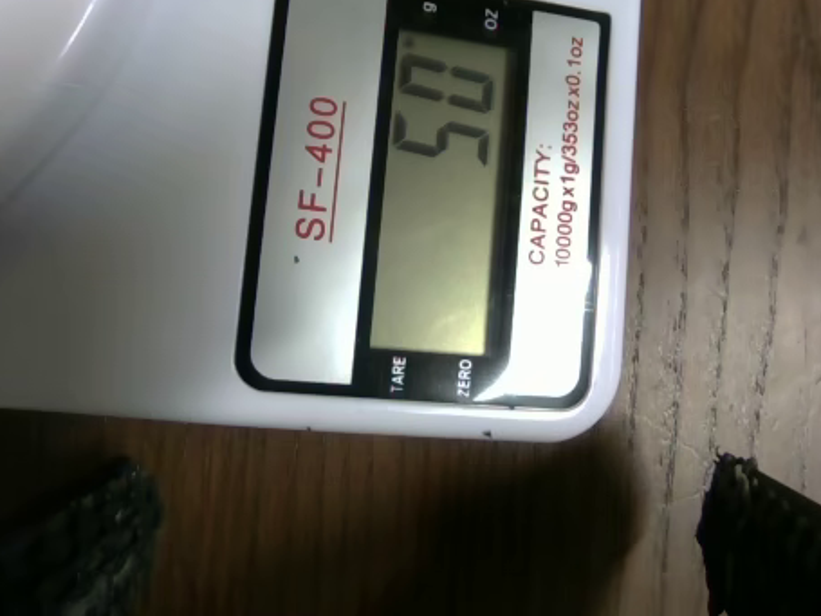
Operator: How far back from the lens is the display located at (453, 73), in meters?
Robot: approximately 0.098 meters
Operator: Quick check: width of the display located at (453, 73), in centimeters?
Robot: approximately 1.8 centimeters
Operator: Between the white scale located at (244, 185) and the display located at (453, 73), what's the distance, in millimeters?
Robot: approximately 39 millimeters
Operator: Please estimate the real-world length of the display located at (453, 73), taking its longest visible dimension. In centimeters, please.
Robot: approximately 5.2 centimeters
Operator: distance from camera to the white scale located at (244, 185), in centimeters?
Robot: approximately 9.0 centimeters
